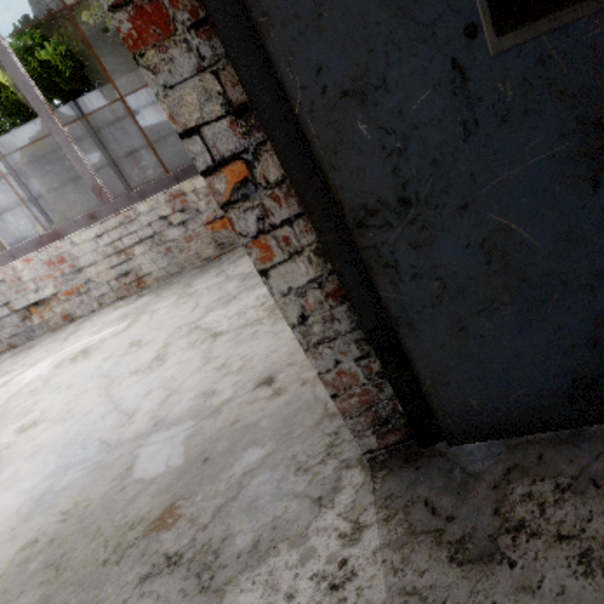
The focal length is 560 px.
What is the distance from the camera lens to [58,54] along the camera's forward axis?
70.9ft

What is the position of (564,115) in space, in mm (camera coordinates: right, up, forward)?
(577, 400, 1203)

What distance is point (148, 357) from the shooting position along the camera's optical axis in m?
4.04

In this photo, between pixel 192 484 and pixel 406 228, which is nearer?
pixel 406 228

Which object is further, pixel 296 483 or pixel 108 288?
pixel 108 288

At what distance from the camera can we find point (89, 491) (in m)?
2.75

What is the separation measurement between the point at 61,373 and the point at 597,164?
4.32m

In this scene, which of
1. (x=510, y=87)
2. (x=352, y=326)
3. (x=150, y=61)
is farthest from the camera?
(x=352, y=326)

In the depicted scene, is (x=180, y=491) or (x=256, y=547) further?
(x=180, y=491)

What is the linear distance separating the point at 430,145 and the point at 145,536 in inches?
70.6

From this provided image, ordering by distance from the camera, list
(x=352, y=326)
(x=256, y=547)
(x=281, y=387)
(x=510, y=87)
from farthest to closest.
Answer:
1. (x=281, y=387)
2. (x=256, y=547)
3. (x=352, y=326)
4. (x=510, y=87)

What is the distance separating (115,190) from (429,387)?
20182 millimetres

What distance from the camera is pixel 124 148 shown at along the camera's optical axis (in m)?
20.1

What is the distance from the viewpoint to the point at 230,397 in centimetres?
292

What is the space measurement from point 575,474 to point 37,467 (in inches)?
115

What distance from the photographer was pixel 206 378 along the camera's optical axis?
3.28m

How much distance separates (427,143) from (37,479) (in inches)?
110

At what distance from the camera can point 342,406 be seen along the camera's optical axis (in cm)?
182

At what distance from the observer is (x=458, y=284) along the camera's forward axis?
1487 mm

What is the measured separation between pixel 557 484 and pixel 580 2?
1155mm

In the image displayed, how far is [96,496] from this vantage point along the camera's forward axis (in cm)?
267

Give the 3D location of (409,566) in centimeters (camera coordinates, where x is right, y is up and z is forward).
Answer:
(30, -74, 144)

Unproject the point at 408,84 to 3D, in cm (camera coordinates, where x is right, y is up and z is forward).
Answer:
(25, 47, 130)
